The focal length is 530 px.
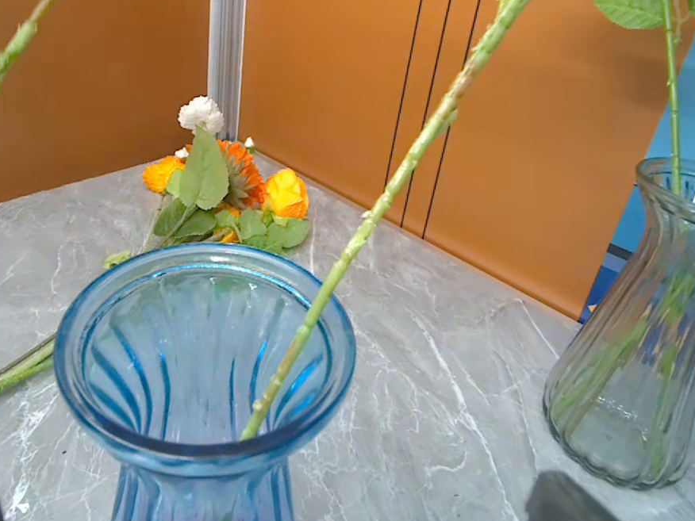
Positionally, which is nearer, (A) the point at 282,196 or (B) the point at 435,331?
(B) the point at 435,331

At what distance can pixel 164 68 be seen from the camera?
797 mm

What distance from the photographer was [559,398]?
485 mm

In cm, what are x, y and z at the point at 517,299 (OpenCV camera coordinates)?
(18.5, 3.6, 64.8)

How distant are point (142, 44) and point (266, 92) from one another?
21.2cm

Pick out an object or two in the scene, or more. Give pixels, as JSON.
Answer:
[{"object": "blue-and-purple glass vase", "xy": [205, 392]}]

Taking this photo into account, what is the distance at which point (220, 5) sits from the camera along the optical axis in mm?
815

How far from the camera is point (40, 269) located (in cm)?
53.6

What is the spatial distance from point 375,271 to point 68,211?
0.393 metres

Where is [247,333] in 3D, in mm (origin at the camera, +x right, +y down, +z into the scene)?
(-44, 27, 224)

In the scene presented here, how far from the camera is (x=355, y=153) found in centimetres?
79.0

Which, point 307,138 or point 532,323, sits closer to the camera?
point 532,323

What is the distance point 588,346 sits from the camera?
1.520ft

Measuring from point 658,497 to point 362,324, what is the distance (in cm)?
26.0

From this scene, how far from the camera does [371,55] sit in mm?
716

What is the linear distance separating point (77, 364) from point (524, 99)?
1.891 feet

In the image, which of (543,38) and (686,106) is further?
(543,38)

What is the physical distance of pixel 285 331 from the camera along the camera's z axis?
0.710 ft
